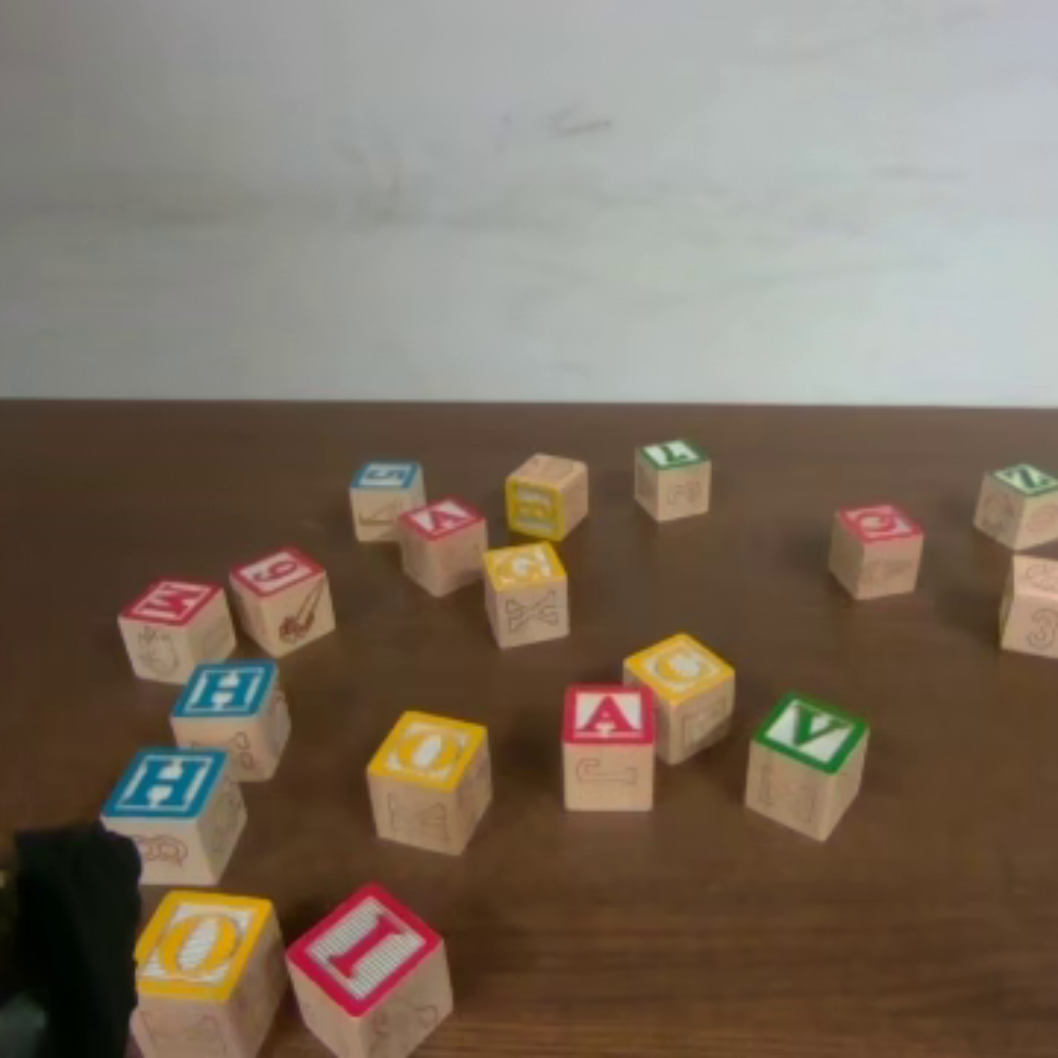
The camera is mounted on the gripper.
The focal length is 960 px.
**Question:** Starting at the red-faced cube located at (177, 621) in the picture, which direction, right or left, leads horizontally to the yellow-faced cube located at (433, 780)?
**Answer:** right

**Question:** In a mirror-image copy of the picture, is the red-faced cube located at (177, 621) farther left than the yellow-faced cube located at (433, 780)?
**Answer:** no

